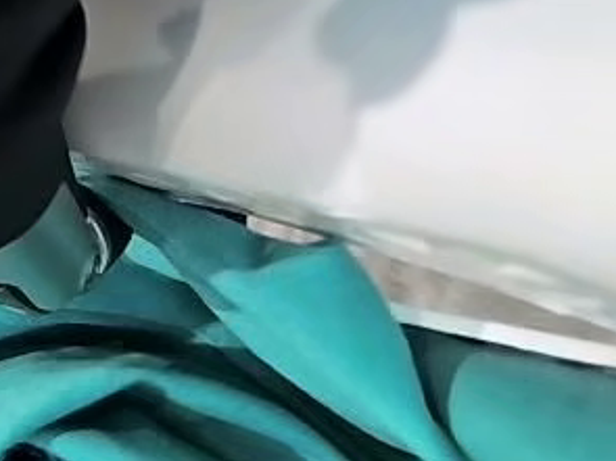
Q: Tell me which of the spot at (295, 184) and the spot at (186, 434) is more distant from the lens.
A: spot at (186, 434)
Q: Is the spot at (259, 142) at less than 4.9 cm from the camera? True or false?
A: False
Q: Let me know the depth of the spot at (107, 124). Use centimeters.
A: 9.5
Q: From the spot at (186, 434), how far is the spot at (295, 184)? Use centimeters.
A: 5.3
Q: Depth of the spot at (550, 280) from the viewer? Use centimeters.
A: 9.2
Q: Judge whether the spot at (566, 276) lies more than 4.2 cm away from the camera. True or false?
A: True
